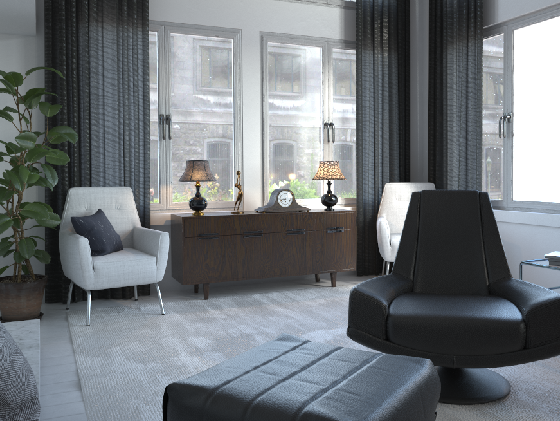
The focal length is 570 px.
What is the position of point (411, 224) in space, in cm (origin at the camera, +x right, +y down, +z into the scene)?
(65, 7, 278)

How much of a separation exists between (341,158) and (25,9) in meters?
2.75

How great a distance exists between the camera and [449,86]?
4.82m

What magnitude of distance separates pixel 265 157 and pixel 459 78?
174cm

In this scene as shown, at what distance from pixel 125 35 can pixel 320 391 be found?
343cm

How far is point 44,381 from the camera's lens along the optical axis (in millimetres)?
2558

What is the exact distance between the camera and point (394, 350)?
222 cm

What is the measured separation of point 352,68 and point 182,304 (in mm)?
2554

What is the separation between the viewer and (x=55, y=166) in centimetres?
404

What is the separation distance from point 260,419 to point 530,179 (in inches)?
141

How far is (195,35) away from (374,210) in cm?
212

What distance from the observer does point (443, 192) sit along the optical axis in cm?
281

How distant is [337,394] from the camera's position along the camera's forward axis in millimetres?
1379

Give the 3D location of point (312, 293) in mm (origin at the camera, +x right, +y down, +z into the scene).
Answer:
(243, 627, 4319)

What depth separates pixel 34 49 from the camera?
4.03m

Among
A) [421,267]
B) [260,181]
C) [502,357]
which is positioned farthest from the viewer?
[260,181]

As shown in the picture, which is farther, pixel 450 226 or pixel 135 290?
pixel 135 290

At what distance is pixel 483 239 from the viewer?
8.78 feet

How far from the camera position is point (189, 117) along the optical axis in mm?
4505

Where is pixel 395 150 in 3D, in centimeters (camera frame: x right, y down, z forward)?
(103, -54, 504)

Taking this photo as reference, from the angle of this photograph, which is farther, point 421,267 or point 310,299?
point 310,299

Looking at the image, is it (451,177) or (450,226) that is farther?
(451,177)

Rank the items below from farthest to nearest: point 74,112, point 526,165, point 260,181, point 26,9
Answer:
point 260,181 → point 526,165 → point 74,112 → point 26,9
